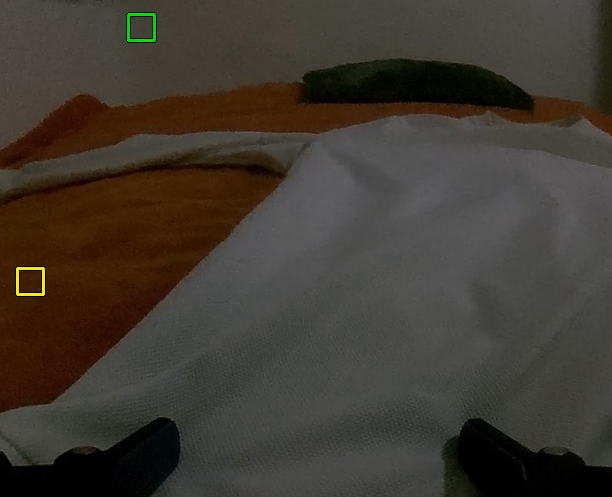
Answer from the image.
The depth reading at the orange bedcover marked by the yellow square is 225 mm.
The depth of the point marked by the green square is 1241 mm.
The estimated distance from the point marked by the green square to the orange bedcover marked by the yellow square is 1325 mm.
